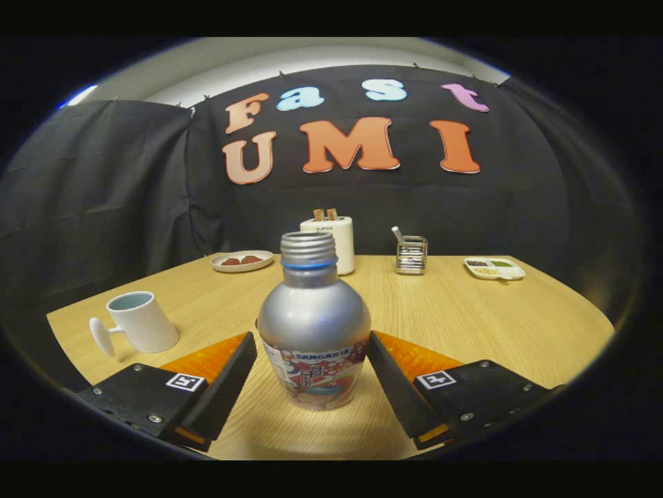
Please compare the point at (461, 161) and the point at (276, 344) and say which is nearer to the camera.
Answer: point at (276, 344)
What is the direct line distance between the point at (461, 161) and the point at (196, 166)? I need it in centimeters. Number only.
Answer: 121.7
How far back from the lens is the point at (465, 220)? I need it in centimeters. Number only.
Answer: 78.7
